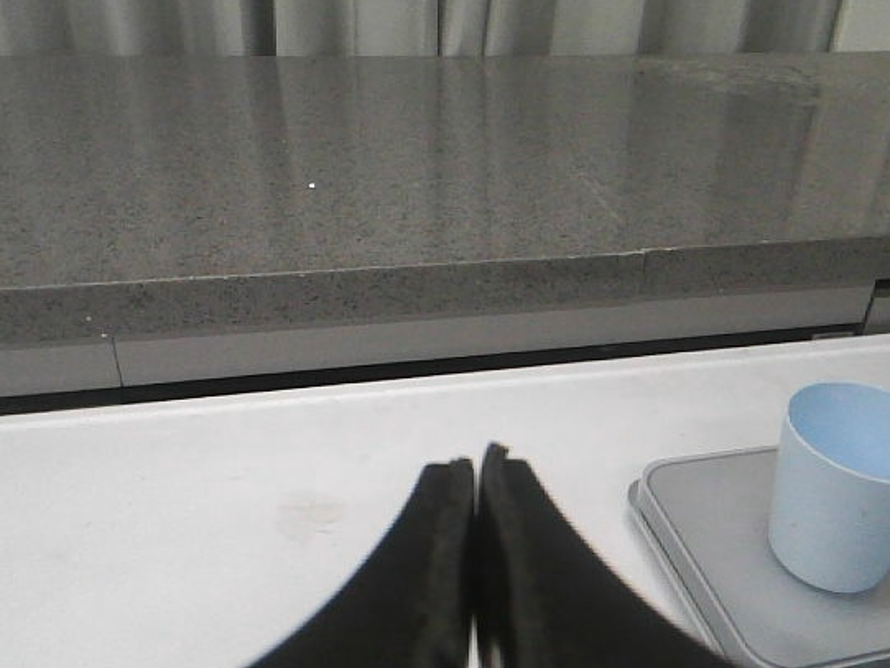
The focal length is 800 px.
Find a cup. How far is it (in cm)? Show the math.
Pixel: (866, 458)
Edge pixels: (828, 589), (885, 390)
Size in pixels = √((885 − 828)² + (589 − 390)²) = 207 px
Real size ≈ 10.0 cm
Depth = focal length × real size ÷ size in pixels = 800 × 10.0 ÷ 207 = 38.6 cm
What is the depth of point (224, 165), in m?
0.698
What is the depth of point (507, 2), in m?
1.085
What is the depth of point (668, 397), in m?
0.595
